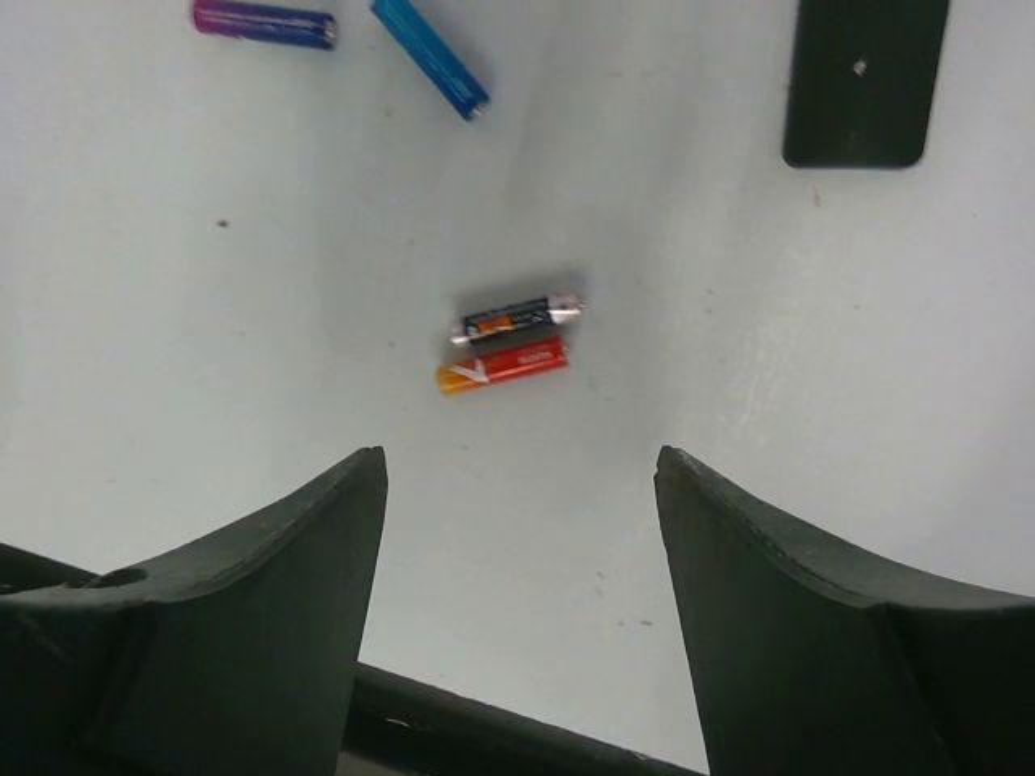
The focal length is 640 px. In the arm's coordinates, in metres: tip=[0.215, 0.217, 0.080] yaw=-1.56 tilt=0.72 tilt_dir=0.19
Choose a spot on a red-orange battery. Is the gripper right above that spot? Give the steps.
Red-orange battery: at (540, 356)
Where the gripper would land: (552, 405)
Error right in the image ~ -0.003 m
Error up in the image ~ 0.018 m
Image right, in the arm's axes = (cos(yaw), sin(yaw)) = (cos(-1.56), sin(-1.56)) = (0.011, -1.000)
Image up, in the arm's axes = (-sin(yaw), cos(yaw)) = (1.000, 0.011)
Move = error right * image right + error up * image up = -0.003 * (0.011, -1.000) + 0.018 * (1.000, 0.011) = (0.018, 0.003) m
Target = tip + move = (0.215, 0.217) + (0.018, 0.003) = (0.233, 0.220) m
Distance to move = sqrt(0.018**2 + 0.003**2) = 0.018 m
Lined up (within 0.02 m)? 0.018 < 0.02, so yes
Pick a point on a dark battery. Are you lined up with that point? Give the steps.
Dark battery: at (558, 307)
Where the gripper would land: (552, 405)
Error right in the image ~ 0.003 m
Error up in the image ~ 0.033 m
Image right, in the arm's axes = (cos(yaw), sin(yaw)) = (cos(-1.56), sin(-1.56)) = (0.011, -1.000)
Image up, in the arm's axes = (-sin(yaw), cos(yaw)) = (1.000, 0.011)
Move = error right * image right + error up * image up = 0.003 * (0.011, -1.000) + 0.033 * (1.000, 0.011) = (0.033, -0.003) m
Target = tip + move = (0.215, 0.217) + (0.033, -0.003) = (0.248, 0.214) m
Distance to move = sqrt(0.033**2 + (-0.003)**2) = 0.033 m
Lined up (within 0.02 m)? 0.033 >= 0.02, so no
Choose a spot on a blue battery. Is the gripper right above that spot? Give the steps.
Blue battery: at (440, 55)
Where the gripper would land: (552, 405)
Error right in the image ~ -0.031 m
Error up in the image ~ 0.107 m
Image right, in the arm's axes = (cos(yaw), sin(yaw)) = (cos(-1.56), sin(-1.56)) = (0.011, -1.000)
Image up, in the arm's axes = (-sin(yaw), cos(yaw)) = (1.000, 0.011)
Move = error right * image right + error up * image up = -0.031 * (0.011, -1.000) + 0.107 * (1.000, 0.011) = (0.107, 0.032) m
Target = tip + move = (0.215, 0.217) + (0.107, 0.032) = (0.322, 0.249) m
Distance to move = sqrt(0.107**2 + 0.032**2) = 0.112 m
Lined up (within 0.02 m)? 0.112 >= 0.02, so no
